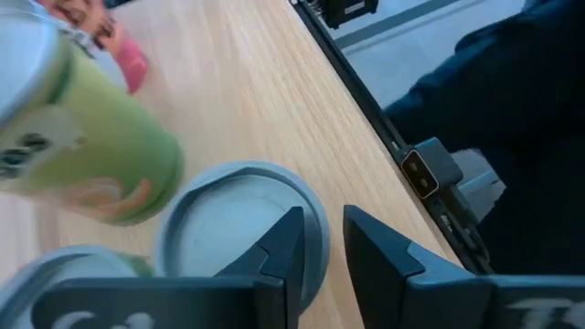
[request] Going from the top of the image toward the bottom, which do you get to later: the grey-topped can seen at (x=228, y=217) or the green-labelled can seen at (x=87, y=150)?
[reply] The grey-topped can
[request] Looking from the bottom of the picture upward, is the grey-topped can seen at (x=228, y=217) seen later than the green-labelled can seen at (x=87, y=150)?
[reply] No
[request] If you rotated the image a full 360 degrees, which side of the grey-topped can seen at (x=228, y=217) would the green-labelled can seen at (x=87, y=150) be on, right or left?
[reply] Left
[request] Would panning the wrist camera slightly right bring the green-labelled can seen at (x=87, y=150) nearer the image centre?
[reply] No
